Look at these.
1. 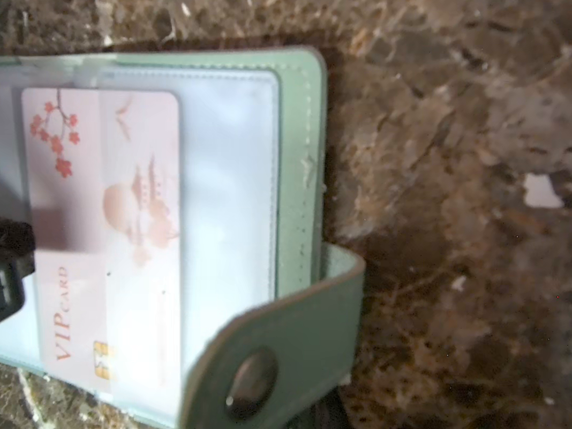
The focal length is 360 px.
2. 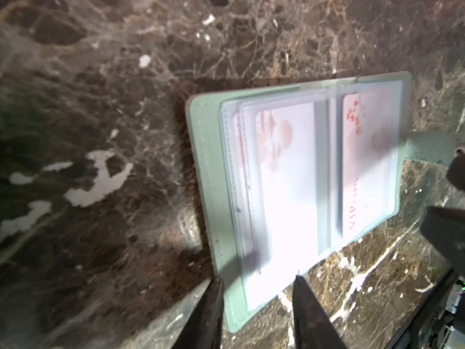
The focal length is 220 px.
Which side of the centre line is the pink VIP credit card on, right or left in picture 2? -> right
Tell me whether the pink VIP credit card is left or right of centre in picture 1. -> left
